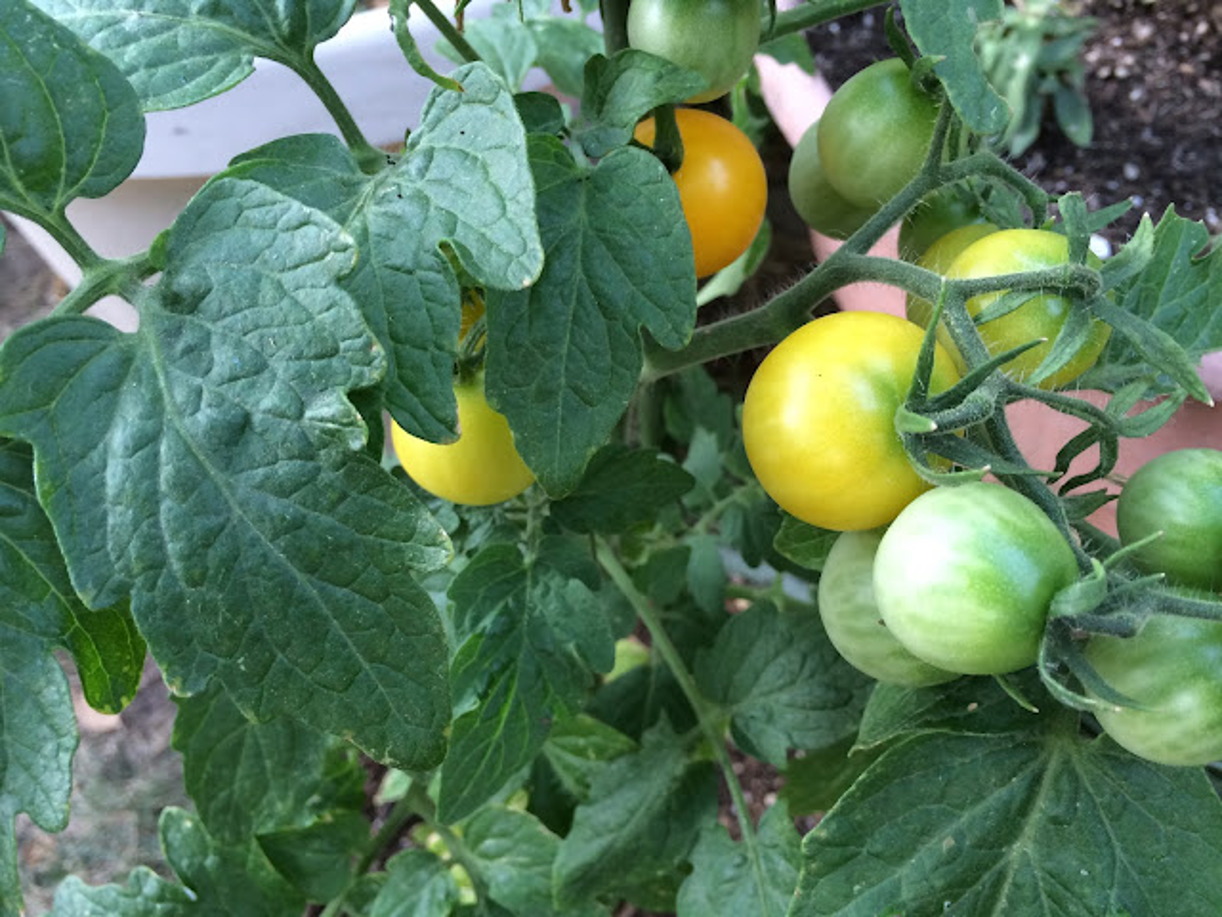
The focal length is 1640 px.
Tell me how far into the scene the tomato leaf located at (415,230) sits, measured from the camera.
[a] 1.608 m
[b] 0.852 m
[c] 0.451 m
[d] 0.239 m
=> d
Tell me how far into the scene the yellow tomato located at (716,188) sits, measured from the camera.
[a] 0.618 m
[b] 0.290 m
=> b
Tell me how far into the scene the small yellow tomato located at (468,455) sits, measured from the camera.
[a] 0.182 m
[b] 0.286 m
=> b
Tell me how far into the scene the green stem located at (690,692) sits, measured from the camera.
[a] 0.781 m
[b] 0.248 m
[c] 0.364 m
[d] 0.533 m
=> c
